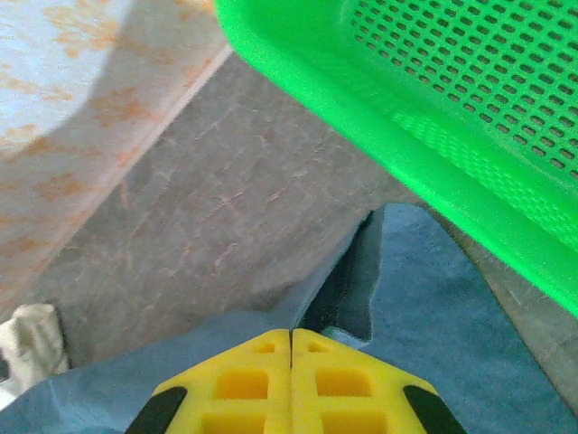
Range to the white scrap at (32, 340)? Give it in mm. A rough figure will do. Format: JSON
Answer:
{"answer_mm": 469}
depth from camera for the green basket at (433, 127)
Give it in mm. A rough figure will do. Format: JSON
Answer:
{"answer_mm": 216}
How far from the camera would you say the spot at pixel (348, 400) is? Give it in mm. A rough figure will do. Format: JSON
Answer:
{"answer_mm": 60}
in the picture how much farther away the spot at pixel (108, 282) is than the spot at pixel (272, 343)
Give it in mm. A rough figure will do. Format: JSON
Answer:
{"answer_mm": 354}
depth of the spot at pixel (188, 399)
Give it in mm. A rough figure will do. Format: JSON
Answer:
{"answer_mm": 60}
